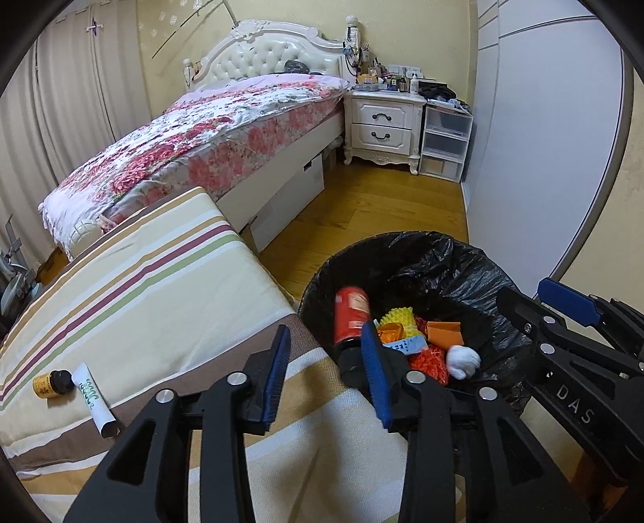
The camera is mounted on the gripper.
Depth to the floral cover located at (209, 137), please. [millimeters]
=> Around 602 mm.
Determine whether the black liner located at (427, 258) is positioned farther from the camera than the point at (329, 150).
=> No
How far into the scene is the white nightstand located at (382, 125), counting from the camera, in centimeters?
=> Roughly 138.7 cm from the viewpoint.
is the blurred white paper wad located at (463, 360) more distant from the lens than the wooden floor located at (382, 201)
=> No
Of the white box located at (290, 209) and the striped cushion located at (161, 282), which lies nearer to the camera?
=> The striped cushion, I think.
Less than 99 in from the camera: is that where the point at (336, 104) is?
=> Yes
